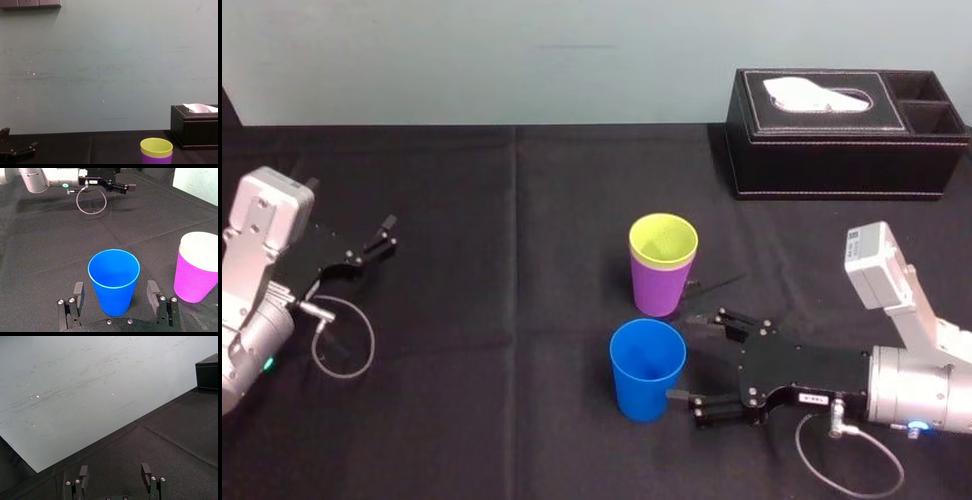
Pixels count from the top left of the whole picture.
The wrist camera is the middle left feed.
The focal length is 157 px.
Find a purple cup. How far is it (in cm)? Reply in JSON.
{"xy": [197, 276], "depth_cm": 19.0}
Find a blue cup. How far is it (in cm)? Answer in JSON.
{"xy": [114, 281], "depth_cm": 24.6}
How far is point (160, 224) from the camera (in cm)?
40.8
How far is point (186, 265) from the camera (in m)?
0.196
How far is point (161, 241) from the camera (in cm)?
35.3
